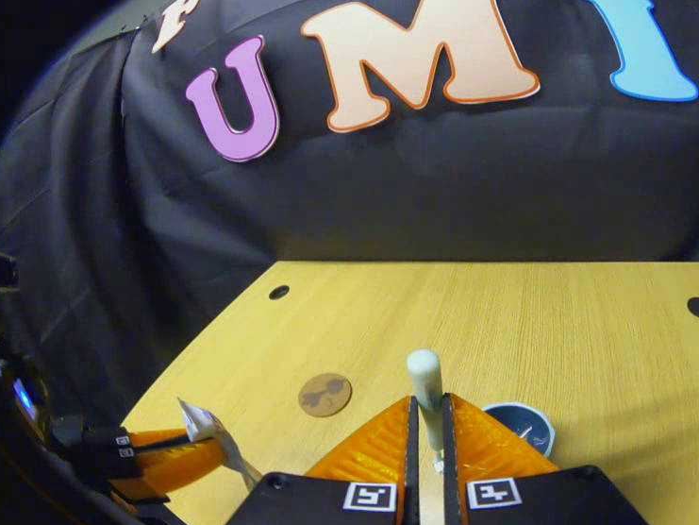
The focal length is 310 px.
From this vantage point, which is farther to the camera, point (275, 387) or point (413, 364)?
point (275, 387)

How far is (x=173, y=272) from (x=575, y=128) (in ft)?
3.87

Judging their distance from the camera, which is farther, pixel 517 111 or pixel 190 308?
pixel 190 308

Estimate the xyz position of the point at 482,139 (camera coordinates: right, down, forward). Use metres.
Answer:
(0.199, -0.228, 0.413)

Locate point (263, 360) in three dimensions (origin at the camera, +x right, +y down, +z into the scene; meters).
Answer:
(-0.164, 0.193, 0.509)

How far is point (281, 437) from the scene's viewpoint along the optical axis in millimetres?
348

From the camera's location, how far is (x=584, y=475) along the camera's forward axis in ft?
0.14

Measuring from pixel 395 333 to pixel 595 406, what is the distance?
0.32m

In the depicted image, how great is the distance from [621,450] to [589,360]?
0.15 meters

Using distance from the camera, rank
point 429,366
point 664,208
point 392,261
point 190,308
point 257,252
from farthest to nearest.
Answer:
point 190,308 → point 257,252 → point 392,261 → point 664,208 → point 429,366

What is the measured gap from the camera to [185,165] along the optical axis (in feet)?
2.30

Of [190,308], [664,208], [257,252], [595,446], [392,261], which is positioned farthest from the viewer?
[190,308]

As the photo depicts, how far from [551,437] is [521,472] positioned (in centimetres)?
15.4

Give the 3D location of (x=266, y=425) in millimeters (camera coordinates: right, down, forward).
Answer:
(-139, 262, 375)

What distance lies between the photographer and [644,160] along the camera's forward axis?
0.28 meters

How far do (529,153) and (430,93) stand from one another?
195mm

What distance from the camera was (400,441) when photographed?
94mm

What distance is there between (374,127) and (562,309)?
18.27 inches

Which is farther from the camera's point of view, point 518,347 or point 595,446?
point 518,347

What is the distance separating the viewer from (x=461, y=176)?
18.45 inches

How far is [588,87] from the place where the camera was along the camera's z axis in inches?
10.69

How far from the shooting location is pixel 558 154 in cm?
36.2

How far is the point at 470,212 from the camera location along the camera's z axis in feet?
1.65
